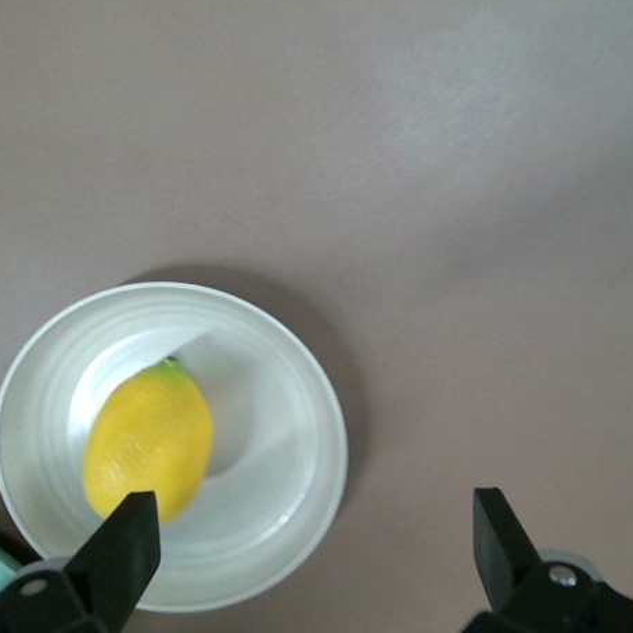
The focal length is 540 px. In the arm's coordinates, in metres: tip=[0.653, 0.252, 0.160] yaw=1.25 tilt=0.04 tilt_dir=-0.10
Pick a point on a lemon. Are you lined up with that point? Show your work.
Lemon: pixel (150, 439)
Going straight down, the gripper lands at: (330, 359)
Gap right in the image ≈ -0.095 m
Gap up in the image ≈ -0.029 m
Image right, in the arm's axes = (cos(yaw), sin(yaw)) = (cos(1.25), sin(1.25)) = (0.315, 0.949)
Image up, in the arm's axes = (-sin(yaw), cos(yaw)) = (-0.949, 0.315)
Move = gap right × image right + gap up × image up = -0.095 × (0.315, 0.949) + (-0.029) × (-0.949, 0.315) = (-0.002, -0.099) m
Goal = tip + move = (0.653, 0.252) + (-0.002, -0.099) = (0.651, 0.153) m
Distance to move = √((-0.002)² + (-0.099)²) = 0.099 m
Lined up (within 0.02 m)? 0.099 ≥ 0.02, so no
